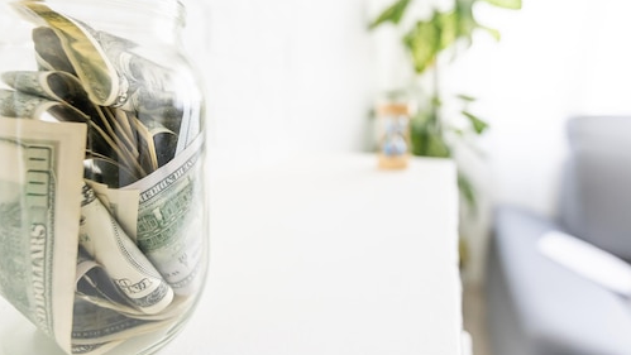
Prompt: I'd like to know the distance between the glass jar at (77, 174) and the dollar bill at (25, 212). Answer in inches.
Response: 1.0 in

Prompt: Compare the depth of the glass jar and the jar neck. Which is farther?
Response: the jar neck

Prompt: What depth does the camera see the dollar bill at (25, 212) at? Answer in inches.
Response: 6.1 in

